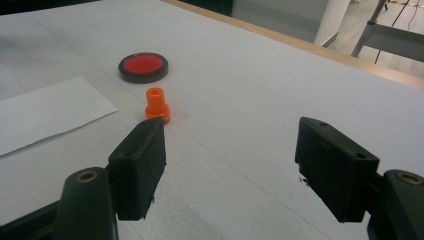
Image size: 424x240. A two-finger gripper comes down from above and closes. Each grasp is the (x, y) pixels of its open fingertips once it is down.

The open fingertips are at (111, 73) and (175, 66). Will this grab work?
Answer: Yes

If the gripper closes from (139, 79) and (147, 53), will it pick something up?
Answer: No

